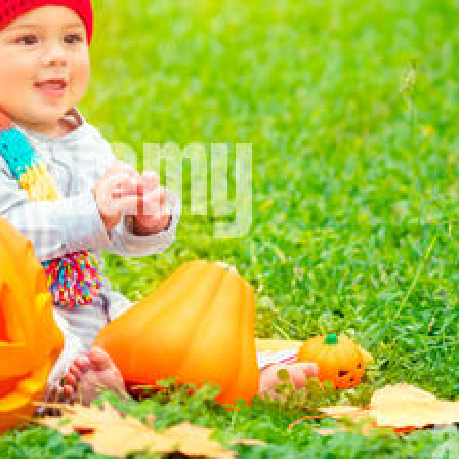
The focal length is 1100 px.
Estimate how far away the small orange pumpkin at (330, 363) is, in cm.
333.8
